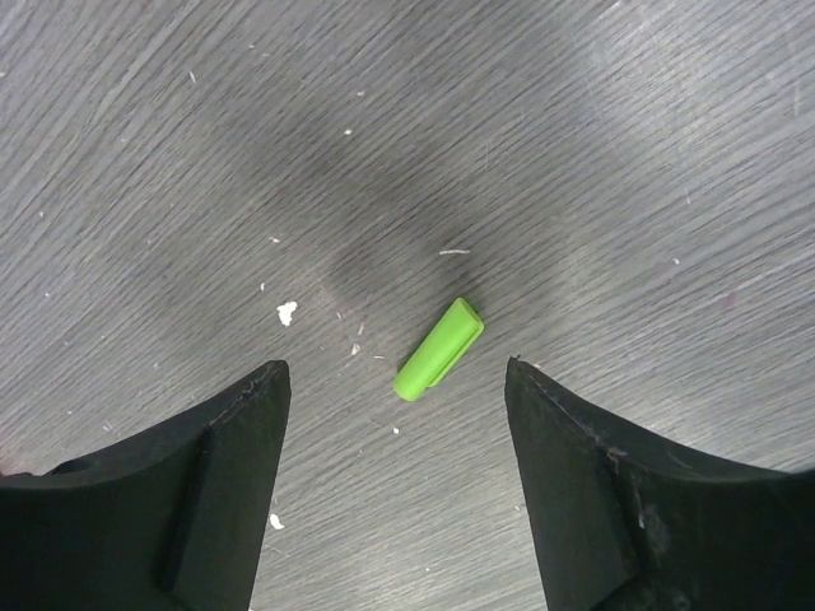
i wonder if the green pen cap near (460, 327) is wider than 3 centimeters No
